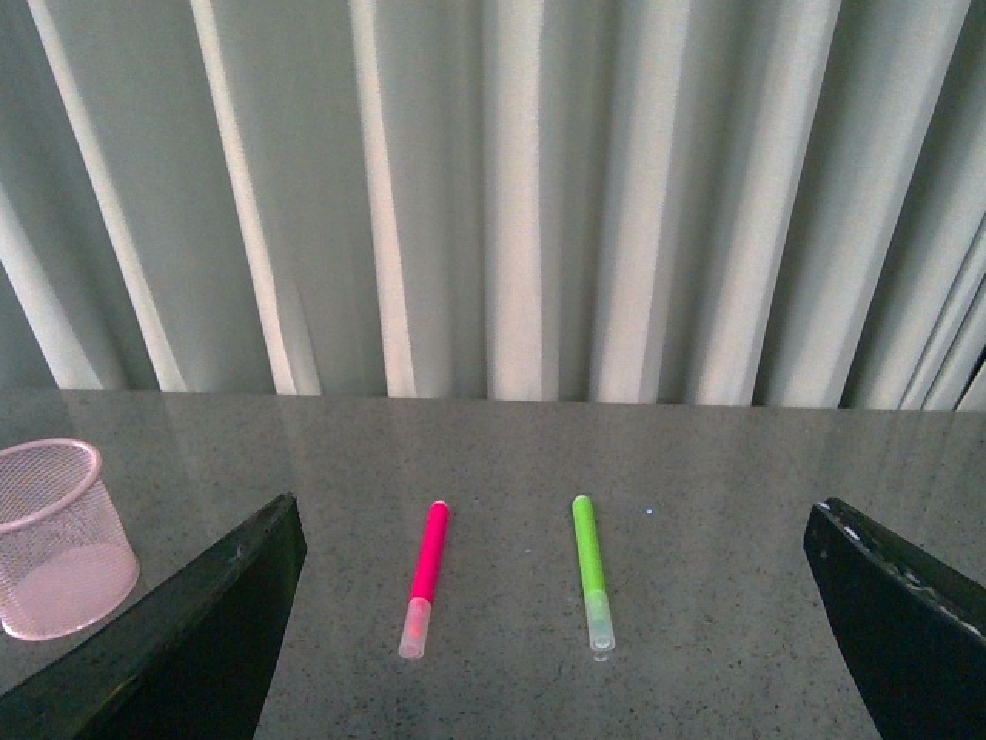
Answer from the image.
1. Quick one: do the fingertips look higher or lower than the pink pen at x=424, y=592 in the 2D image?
In the 2D image, the fingertips appear higher than the pink pen at x=424, y=592.
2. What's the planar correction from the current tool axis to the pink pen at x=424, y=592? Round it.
Go 0.06 metres left and 0.26 metres down.
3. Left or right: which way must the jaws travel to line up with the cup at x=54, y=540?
Left.
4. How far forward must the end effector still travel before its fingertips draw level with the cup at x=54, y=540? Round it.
Something like 0.19 metres.
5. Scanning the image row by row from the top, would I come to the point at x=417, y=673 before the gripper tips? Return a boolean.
False.
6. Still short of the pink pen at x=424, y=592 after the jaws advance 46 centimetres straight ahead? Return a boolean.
false
